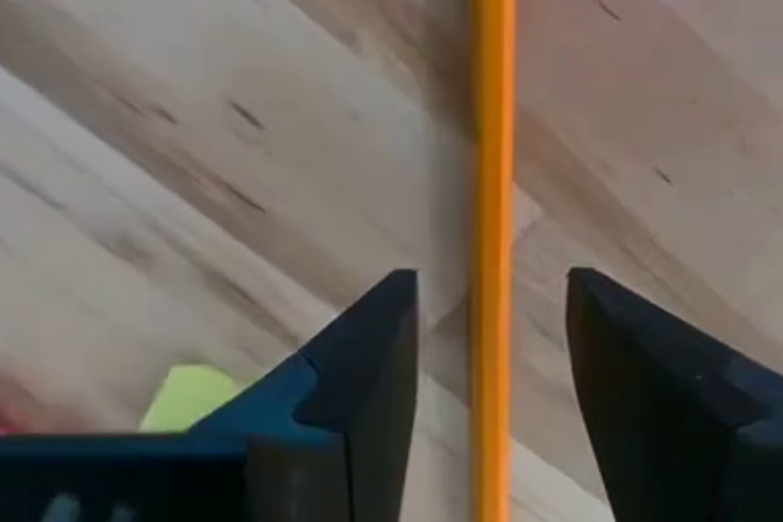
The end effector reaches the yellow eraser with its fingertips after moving six centimetres to the left, three centimetres down and two centimetres forward.
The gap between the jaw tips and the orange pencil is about three centimetres.
